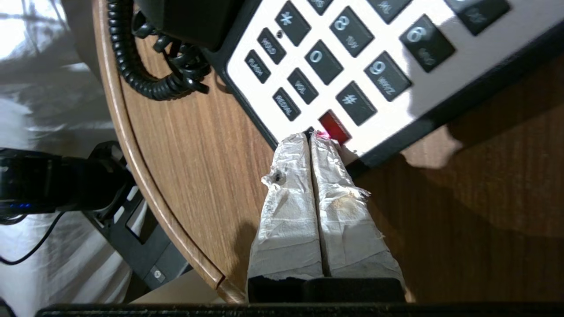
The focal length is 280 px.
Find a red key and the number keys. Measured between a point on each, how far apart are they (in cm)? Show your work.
Red key: pixel (333, 127), depth ≈ 11.6 cm
Number keys: pixel (324, 61), depth ≈ 10.7 cm
Difference across the image ≈ 2.4 cm
Depth difference = 11.6 − 10.7 = 0.9 cm
Distance = √(difference across the image² + depth difference²) = √(2.4² + 0.9²) = 2.6 cm
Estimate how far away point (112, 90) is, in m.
0.26
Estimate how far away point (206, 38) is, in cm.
13.3
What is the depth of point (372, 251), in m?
0.07
